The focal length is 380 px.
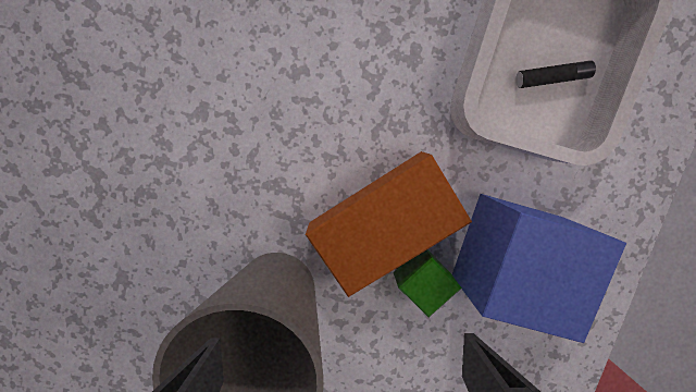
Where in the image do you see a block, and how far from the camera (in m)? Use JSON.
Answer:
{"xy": [387, 223], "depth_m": 0.223}

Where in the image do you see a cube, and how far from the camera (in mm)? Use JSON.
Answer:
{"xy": [426, 282], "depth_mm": 234}

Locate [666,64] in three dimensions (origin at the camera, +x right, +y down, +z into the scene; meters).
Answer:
(0.202, -0.083, 0.241)

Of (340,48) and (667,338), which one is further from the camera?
(667,338)

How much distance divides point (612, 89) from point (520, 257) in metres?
0.120

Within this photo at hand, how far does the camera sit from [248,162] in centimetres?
24.8

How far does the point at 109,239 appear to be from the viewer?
256mm

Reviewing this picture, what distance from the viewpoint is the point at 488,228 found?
0.743 feet

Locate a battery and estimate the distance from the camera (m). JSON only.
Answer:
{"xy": [556, 74], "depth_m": 0.228}

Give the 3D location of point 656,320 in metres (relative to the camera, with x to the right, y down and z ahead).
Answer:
(0.792, 0.320, 0.976)

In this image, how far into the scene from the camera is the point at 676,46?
239 millimetres

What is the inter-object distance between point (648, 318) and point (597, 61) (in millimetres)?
1040

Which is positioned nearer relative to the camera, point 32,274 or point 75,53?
point 75,53

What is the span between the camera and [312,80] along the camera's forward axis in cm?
23.9

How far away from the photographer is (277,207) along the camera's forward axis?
0.253m

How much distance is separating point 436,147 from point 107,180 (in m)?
0.217

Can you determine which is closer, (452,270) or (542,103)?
(542,103)

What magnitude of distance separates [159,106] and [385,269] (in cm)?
17.5

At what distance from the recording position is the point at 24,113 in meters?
0.240

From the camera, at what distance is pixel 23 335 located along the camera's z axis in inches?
10.51

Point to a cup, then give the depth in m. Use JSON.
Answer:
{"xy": [255, 335], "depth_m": 0.245}

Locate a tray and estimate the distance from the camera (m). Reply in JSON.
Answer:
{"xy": [562, 105], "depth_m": 0.241}
